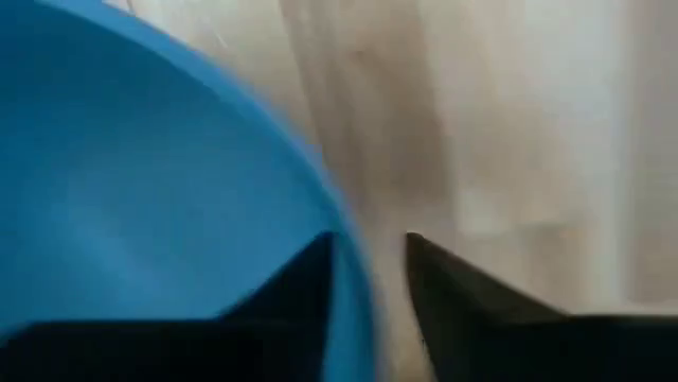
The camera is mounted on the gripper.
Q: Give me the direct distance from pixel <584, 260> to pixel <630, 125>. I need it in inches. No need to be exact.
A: roughly 2 inches
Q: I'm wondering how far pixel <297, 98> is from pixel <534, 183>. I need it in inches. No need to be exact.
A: roughly 4 inches
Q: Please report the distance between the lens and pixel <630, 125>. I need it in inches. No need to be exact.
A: roughly 4 inches
